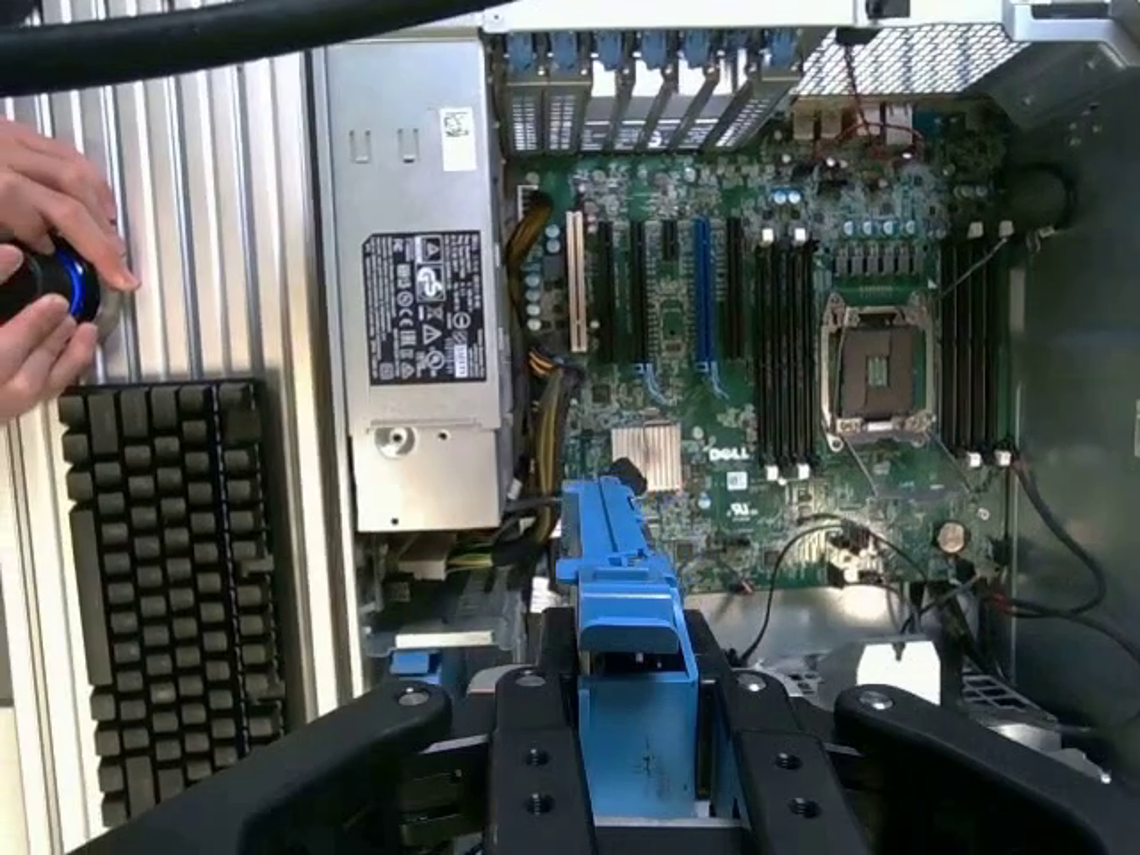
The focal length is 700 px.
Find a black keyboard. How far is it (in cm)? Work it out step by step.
Position in the image: (175, 569)
Edges: (82, 608), (274, 589)
Span in the image = √((274 - 82)² + (608 - 589)²) = 193 px
True span ≈ 12.2 cm
Depth = focal length · true span / span in the image = 700 · 12.2 / 193 = 44.2 cm
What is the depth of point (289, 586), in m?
0.474
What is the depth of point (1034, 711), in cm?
41.7
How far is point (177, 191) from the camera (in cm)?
45.8
